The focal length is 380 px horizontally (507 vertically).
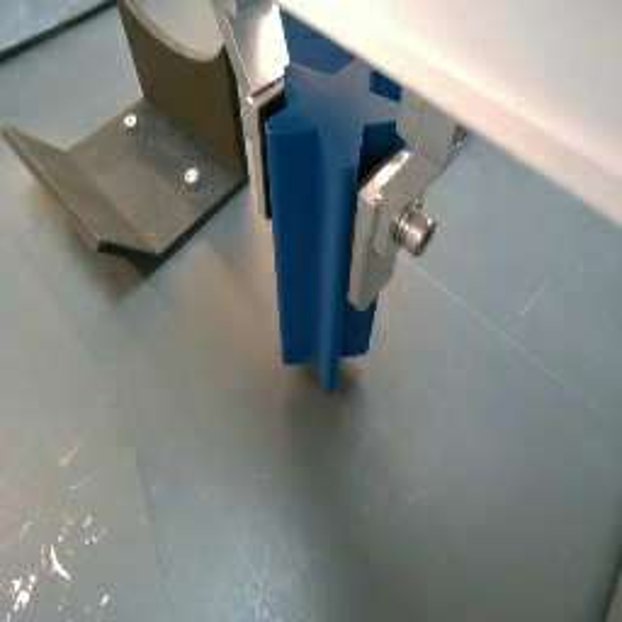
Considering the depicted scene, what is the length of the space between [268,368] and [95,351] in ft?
0.32

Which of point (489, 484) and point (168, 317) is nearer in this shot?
point (489, 484)

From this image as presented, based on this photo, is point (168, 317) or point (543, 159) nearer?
point (543, 159)

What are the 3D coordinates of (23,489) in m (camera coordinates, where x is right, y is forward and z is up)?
(-0.133, 0.178, -0.064)

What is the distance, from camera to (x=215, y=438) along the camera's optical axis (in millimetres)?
187

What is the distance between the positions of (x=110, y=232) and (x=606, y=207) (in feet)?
0.73

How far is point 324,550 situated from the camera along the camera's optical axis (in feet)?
0.54

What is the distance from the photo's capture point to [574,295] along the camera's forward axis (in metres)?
0.22

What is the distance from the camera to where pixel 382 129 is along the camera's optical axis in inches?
4.55

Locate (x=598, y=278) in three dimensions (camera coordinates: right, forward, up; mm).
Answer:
(176, 224, 15)

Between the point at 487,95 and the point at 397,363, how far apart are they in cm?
14.6

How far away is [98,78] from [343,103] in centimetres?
31.0

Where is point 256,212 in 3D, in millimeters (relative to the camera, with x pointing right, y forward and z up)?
(-32, 256, 50)

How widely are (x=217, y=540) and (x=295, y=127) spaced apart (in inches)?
5.25

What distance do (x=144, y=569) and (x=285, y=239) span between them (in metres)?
0.12

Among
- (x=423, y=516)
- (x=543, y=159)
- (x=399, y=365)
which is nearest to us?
(x=543, y=159)

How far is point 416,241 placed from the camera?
106 mm

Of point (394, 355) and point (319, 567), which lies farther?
point (394, 355)

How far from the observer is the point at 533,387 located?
19.4 cm

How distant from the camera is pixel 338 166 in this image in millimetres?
107

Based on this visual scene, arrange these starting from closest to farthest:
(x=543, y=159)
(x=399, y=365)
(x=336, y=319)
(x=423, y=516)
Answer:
(x=543, y=159) < (x=336, y=319) < (x=423, y=516) < (x=399, y=365)

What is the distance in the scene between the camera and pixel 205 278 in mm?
232

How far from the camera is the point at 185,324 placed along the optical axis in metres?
0.22
